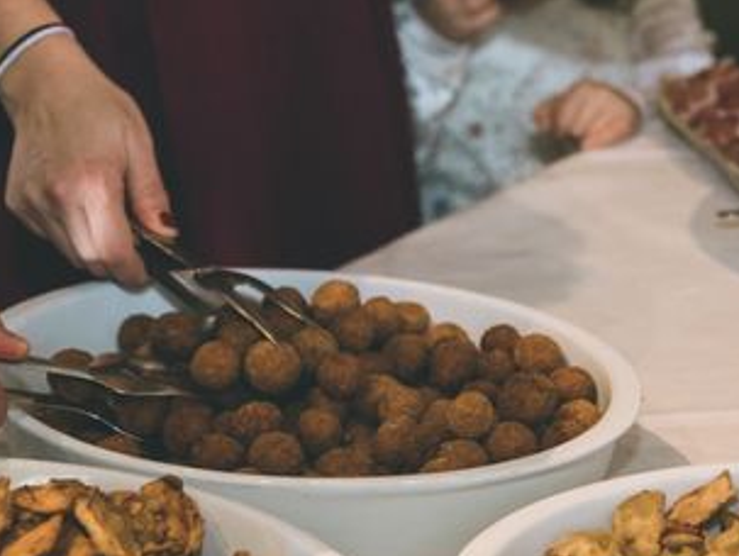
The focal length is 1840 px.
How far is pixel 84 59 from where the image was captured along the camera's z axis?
1.47 metres

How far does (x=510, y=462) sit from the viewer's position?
3.71 ft

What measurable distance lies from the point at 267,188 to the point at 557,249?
1.03 feet

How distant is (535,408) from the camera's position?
1176 mm

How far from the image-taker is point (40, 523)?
987mm

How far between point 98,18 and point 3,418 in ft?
2.27

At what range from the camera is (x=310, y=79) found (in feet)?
6.15

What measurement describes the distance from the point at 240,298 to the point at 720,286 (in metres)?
0.50

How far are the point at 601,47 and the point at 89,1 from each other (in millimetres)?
920

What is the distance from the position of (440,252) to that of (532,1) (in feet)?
2.77

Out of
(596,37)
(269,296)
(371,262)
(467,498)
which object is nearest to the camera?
(467,498)

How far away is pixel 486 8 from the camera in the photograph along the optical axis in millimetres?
2344

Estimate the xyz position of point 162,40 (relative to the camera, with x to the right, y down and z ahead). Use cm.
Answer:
(-19, -22, 175)

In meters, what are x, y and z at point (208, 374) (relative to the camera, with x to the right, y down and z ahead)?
(-0.11, 0.06, 1.22)

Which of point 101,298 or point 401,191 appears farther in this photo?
point 401,191

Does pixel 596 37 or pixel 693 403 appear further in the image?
pixel 596 37

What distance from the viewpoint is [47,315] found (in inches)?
54.8

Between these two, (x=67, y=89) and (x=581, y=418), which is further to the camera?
(x=67, y=89)

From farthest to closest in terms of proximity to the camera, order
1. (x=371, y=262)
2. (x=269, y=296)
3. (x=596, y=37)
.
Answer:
(x=596, y=37) > (x=371, y=262) > (x=269, y=296)

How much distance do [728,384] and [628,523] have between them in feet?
1.41

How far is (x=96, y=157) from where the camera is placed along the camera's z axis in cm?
139

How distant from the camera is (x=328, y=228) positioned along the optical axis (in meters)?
1.91

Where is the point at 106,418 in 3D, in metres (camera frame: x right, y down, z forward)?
(-0.17, 0.09, 1.22)
